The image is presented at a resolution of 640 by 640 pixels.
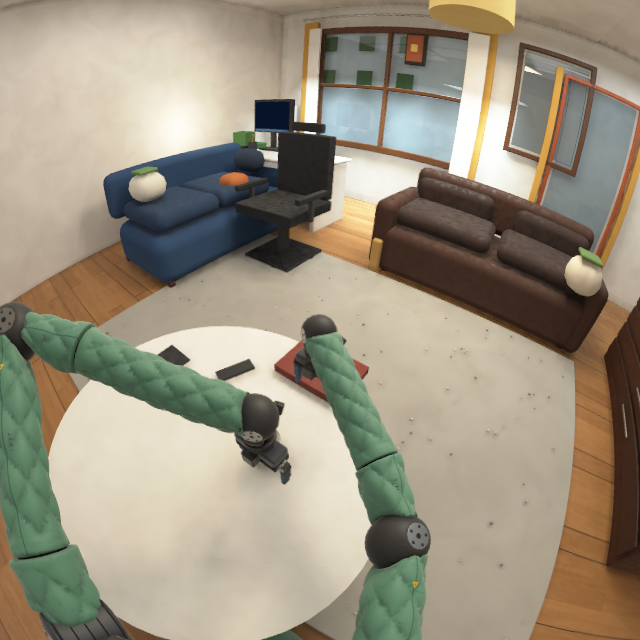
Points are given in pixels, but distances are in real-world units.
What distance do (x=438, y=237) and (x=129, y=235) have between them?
8.394 feet

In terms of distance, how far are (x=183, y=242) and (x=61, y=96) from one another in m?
2.073

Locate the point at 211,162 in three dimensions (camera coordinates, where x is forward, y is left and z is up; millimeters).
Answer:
(2942, 1168, 1696)

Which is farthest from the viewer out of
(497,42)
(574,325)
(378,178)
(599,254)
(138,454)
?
(378,178)

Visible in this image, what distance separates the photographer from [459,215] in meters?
2.394

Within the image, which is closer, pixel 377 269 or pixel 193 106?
pixel 377 269

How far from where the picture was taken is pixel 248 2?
95.36 inches

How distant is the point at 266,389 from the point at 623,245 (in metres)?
4.023

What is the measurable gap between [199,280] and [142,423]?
165.9cm

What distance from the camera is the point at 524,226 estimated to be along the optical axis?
222.7cm

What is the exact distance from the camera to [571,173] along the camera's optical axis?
231.5 centimetres

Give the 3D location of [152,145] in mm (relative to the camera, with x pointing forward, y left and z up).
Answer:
(2784, 1878, 1957)

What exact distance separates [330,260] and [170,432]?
2.105m

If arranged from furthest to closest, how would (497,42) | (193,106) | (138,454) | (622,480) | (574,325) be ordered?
(193,106) > (497,42) > (574,325) > (622,480) > (138,454)

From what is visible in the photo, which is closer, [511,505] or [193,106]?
[511,505]

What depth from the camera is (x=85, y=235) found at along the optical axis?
2590mm

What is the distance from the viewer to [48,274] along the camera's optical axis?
2361 millimetres

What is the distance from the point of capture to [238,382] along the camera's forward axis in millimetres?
1067

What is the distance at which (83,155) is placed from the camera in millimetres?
2174

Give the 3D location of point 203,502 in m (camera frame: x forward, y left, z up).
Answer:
(0.720, 0.321, -0.503)

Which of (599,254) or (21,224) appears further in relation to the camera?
(599,254)

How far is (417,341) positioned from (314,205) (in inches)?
48.92

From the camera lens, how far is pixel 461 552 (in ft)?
3.107
